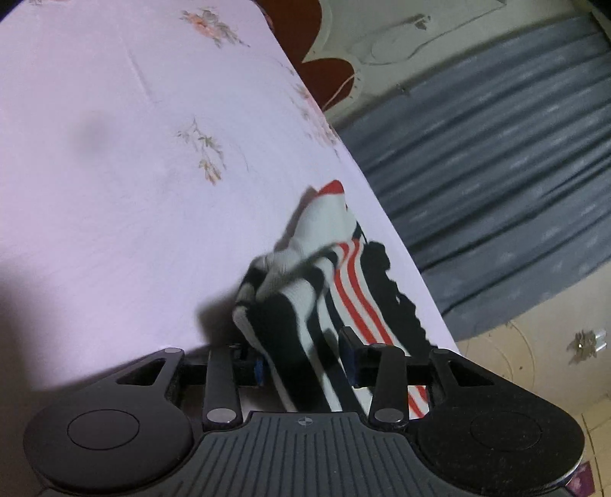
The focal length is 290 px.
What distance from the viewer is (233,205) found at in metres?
0.18

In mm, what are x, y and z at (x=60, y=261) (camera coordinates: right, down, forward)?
(-94, 0, 79)

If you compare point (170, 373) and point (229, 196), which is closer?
point (170, 373)

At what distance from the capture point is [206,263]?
14.4 centimetres

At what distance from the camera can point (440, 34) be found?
110.5 cm

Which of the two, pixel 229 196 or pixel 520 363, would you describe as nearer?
pixel 229 196

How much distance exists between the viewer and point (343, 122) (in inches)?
57.25

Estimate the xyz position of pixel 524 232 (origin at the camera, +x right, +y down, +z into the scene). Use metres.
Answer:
(1.295, -0.176, 1.319)

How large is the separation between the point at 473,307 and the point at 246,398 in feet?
5.92

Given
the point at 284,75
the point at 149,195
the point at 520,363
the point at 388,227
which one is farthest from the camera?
the point at 520,363

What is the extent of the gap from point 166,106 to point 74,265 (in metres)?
0.13

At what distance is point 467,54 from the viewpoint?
1093 mm

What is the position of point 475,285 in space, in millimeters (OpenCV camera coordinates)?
(1040, 143, 1526)

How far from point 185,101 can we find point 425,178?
1.51 metres

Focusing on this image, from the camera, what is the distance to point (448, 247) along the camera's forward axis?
4.953 feet

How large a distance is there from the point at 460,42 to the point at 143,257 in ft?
6.07

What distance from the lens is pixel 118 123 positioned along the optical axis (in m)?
0.12

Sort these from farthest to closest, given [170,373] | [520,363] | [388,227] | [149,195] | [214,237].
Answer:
[520,363], [388,227], [214,237], [149,195], [170,373]

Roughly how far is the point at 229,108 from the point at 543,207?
1807 mm

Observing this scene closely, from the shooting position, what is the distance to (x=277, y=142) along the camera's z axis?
0.28 m

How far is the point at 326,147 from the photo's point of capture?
17.12 inches

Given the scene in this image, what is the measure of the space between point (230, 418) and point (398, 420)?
0.04 metres

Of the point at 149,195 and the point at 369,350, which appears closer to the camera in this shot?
the point at 369,350
